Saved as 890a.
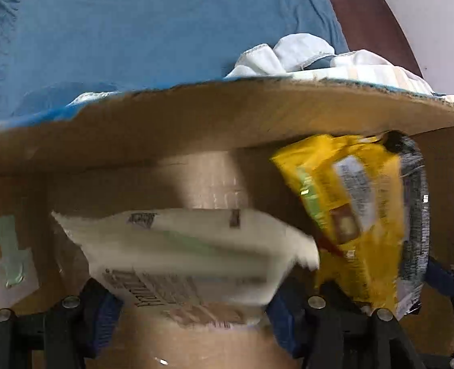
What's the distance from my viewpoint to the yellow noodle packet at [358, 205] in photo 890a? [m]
0.122 m

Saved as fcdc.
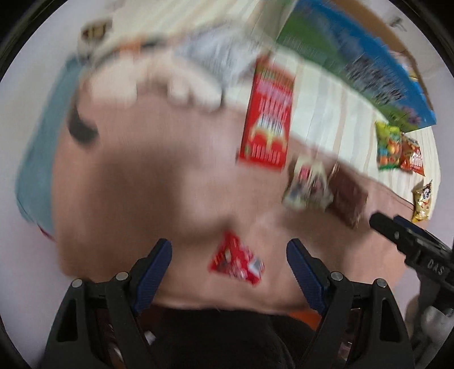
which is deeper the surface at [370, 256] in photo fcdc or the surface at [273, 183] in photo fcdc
the surface at [370, 256] in photo fcdc

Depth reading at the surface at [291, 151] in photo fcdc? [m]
0.193 m

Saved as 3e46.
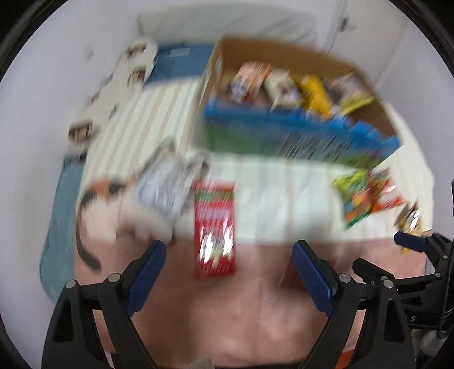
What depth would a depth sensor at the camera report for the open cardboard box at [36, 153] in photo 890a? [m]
0.081 m

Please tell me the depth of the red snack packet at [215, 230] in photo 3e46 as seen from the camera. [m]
0.228 m

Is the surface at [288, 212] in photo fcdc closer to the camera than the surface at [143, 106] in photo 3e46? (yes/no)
yes

